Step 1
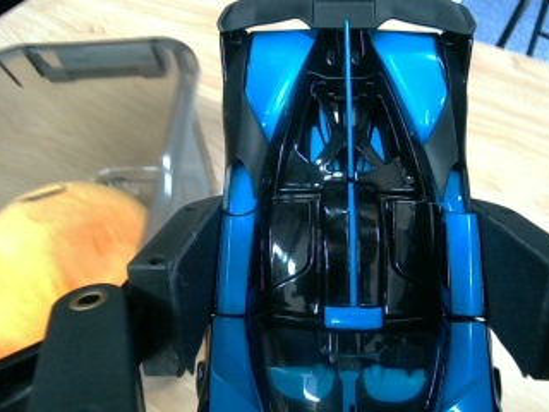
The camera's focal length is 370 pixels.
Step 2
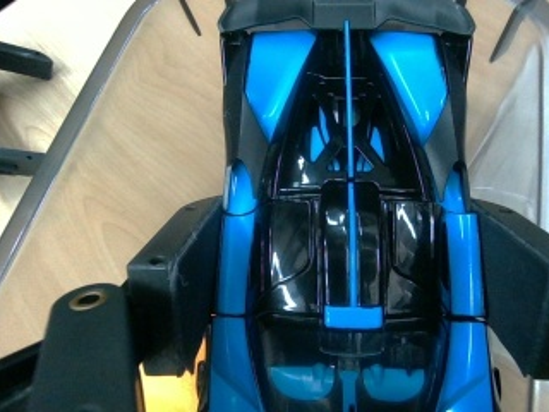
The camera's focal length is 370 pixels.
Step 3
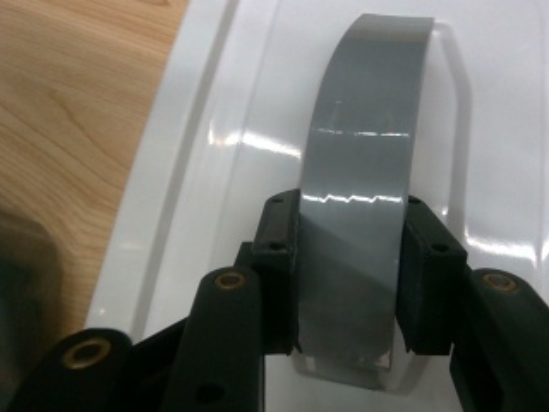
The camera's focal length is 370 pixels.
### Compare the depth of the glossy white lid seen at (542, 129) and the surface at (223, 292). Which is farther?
Of the glossy white lid seen at (542, 129) and the surface at (223, 292), the more distant from the viewpoint is the glossy white lid seen at (542, 129).

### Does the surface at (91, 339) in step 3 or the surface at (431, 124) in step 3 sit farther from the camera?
Of the surface at (91, 339) in step 3 and the surface at (431, 124) in step 3, the more remote from the camera is the surface at (431, 124) in step 3.

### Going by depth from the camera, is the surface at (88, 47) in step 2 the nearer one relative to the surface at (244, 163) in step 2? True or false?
False

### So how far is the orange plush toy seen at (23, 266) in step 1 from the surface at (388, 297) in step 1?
The orange plush toy seen at (23, 266) in step 1 and the surface at (388, 297) in step 1 sit about 8.8 inches from each other.

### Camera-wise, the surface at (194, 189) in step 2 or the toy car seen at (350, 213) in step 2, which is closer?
Between the surface at (194, 189) in step 2 and the toy car seen at (350, 213) in step 2, the one more in the foreground is the toy car seen at (350, 213) in step 2.

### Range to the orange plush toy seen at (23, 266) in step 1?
In camera coordinates, the orange plush toy seen at (23, 266) in step 1 has a depth of 8.9 inches.

